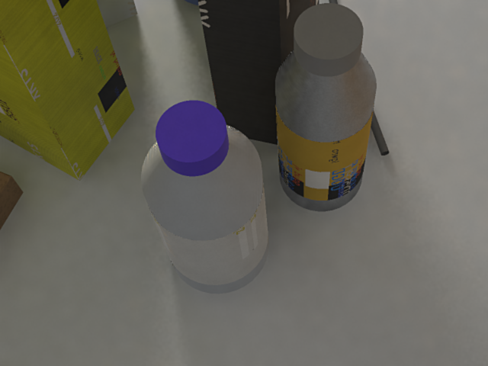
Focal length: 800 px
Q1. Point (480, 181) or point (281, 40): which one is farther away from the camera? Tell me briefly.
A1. In this photo, of point (480, 181) and point (281, 40), the more distant one is point (480, 181).

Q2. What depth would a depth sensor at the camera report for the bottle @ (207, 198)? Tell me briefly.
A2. The depth of the bottle @ (207, 198) is 35.1 cm.

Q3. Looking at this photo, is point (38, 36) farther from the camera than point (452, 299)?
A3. No

